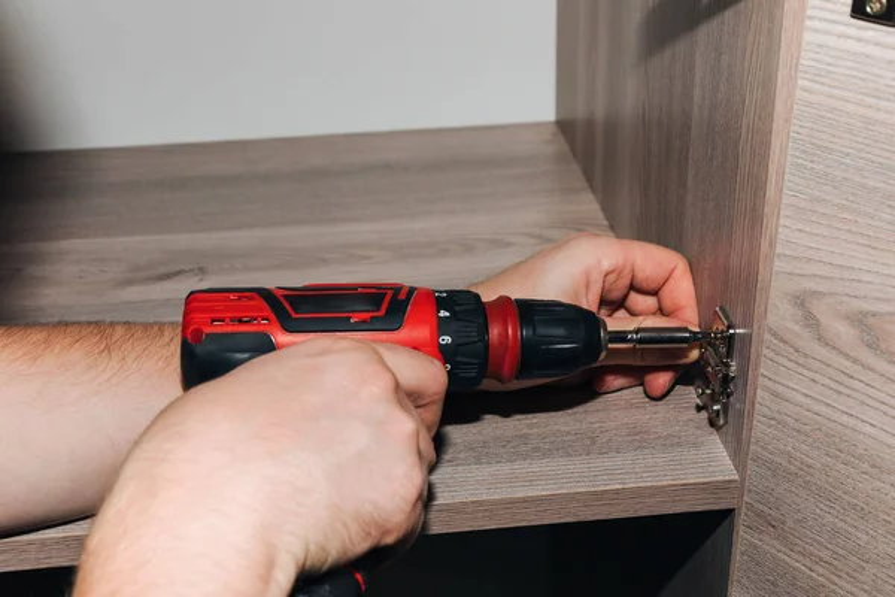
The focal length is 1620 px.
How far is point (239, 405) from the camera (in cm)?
66.3
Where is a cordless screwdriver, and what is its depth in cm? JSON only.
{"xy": [404, 324], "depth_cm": 74.2}
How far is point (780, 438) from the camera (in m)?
0.72
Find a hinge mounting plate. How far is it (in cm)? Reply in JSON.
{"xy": [718, 369], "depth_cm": 76.5}
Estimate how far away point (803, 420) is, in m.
0.71
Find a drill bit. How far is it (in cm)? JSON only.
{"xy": [658, 338], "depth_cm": 78.0}
